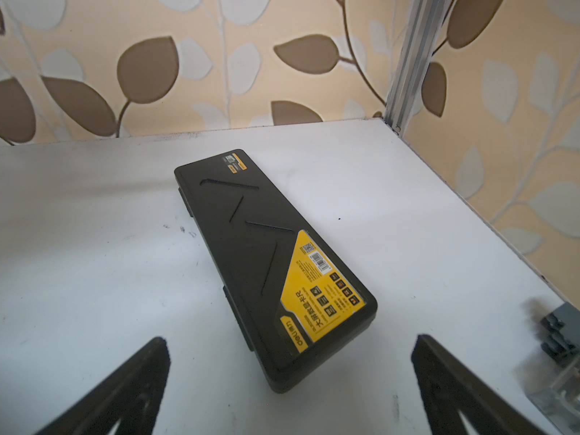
Q1. Between the spot at pixel (44, 361) and the spot at pixel (496, 232), which is further from where the shot was taken?
A1. The spot at pixel (496, 232).

Q2. What's the range from the camera to the spot at pixel (258, 417)?
A2. 6.1 inches.

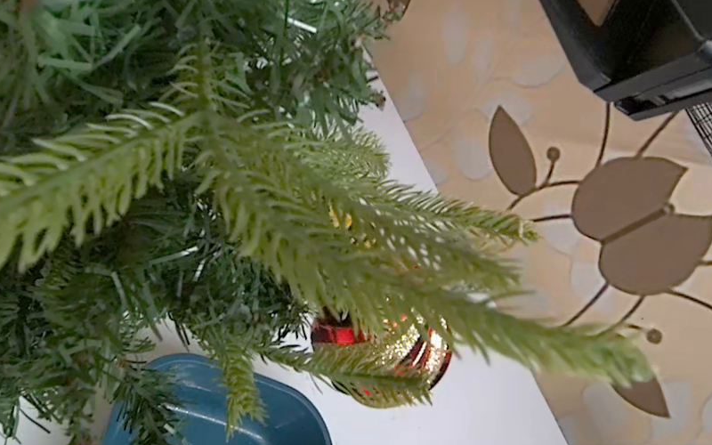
Q3. Between the spot at pixel (625, 216) and the spot at pixel (79, 234), which is further from where the shot was taken?
A3. The spot at pixel (625, 216).

Q4. What's the range from the camera to the spot at pixel (634, 221)?
A4. 26.9 inches.

